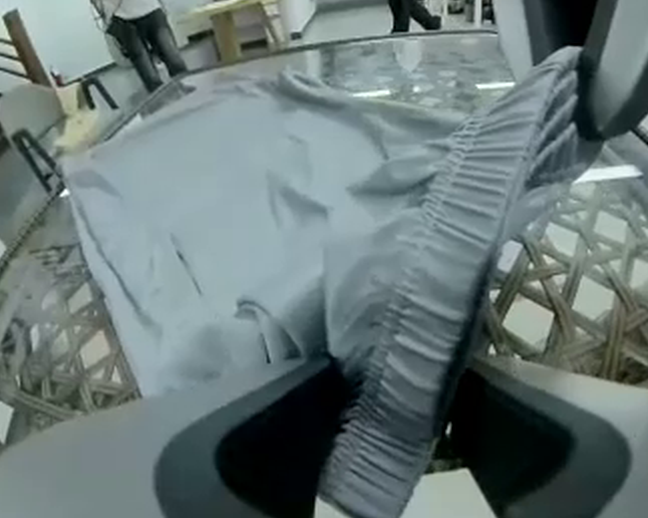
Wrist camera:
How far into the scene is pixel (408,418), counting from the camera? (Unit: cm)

8.2 centimetres, roughly.

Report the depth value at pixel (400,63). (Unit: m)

I'd estimate 0.325 metres.

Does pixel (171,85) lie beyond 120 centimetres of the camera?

Nope

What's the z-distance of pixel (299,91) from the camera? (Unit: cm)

That's 29.2 centimetres.

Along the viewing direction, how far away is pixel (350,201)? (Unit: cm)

Roughly 17.1 centimetres from the viewpoint.

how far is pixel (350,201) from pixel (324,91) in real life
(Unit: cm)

I get 17.4 centimetres.

